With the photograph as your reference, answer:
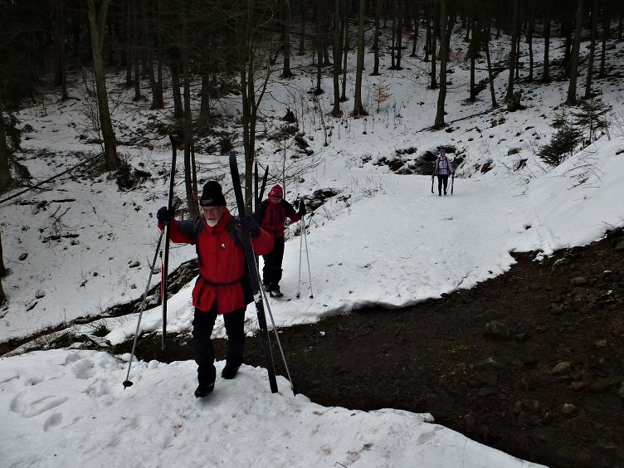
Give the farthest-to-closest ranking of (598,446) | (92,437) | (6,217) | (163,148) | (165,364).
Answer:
(163,148), (6,217), (165,364), (92,437), (598,446)

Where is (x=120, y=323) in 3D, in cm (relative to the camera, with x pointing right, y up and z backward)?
(-440, -205, -878)

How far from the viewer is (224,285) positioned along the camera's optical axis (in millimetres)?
4131

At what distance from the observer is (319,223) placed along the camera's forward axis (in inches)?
528

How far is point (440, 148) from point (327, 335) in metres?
10.7

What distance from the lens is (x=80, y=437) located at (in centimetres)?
366

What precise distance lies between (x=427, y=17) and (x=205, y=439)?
37683 mm

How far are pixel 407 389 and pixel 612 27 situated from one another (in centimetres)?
5506

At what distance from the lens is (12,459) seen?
339 cm

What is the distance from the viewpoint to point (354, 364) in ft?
16.8

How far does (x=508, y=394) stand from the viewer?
12.8ft

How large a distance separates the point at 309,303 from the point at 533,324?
3.65 m

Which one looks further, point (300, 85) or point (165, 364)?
point (300, 85)

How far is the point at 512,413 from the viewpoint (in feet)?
12.0

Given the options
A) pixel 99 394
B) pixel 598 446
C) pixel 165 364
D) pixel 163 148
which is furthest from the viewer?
pixel 163 148

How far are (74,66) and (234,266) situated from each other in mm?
43380

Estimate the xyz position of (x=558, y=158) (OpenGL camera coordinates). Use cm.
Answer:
(768, 233, -1185)

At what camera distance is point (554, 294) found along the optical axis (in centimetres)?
574

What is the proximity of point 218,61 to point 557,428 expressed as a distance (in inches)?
391

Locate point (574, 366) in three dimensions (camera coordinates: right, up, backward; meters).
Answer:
(2.79, -1.41, -4.05)

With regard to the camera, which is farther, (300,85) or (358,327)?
(300,85)

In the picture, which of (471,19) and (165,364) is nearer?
(165,364)

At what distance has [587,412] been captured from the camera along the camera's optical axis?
3442 mm
